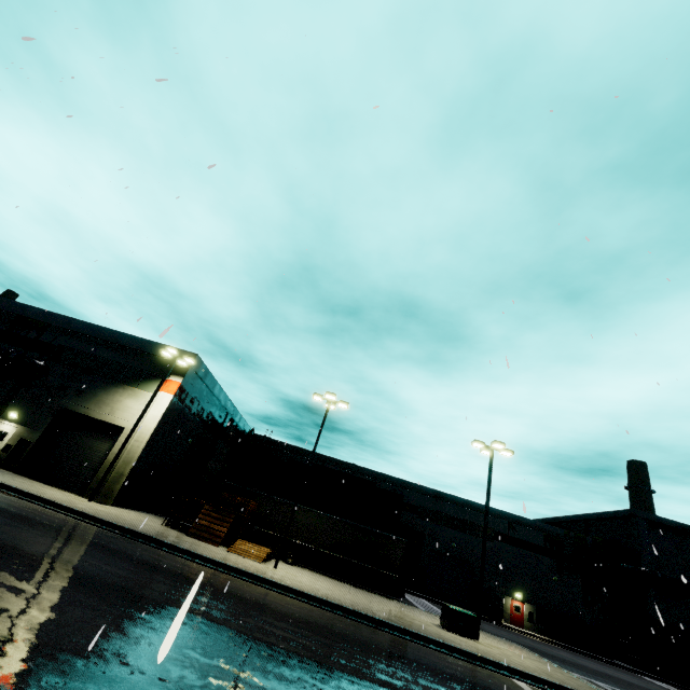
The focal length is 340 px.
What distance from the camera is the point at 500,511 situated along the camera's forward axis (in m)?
41.6

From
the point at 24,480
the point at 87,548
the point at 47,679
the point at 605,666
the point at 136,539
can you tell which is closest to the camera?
the point at 47,679

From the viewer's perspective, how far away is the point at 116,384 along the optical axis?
983 inches

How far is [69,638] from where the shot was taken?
5195 mm

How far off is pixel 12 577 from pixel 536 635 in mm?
44585

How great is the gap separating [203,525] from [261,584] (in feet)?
26.2

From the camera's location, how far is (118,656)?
518 centimetres

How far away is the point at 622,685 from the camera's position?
2139cm

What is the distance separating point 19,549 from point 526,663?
19.6m

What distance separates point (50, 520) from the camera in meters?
12.9

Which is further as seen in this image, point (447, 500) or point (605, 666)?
point (447, 500)

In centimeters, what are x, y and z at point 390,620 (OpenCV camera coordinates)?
(192, 1153, 1444)

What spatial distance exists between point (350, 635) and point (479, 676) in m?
4.55

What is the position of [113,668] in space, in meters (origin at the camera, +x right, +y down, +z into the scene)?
(-3.22, 4.52, 4.81)

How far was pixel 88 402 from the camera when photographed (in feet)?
79.5

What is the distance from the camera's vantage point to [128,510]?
22047mm

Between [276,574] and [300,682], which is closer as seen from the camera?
[300,682]

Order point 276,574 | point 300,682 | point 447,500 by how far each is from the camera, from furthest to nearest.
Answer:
1. point 447,500
2. point 276,574
3. point 300,682

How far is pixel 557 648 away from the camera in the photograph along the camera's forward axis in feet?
103

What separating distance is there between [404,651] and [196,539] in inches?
502

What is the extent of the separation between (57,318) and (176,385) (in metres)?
11.9

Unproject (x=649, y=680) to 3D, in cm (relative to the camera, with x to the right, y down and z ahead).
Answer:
(2683, 2958, 3039)

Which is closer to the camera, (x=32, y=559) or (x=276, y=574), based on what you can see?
(x=32, y=559)
